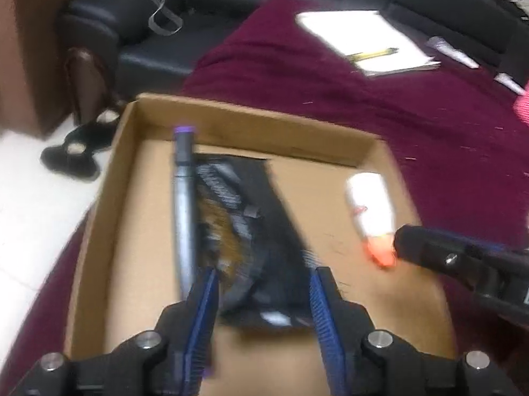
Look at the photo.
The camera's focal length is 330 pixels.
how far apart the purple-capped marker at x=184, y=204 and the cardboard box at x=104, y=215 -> About 1.9 inches
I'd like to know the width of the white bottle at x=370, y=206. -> About 1.2 inches
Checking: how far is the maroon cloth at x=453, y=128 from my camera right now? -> About 15.2 inches
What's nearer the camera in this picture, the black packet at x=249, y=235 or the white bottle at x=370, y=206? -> The black packet
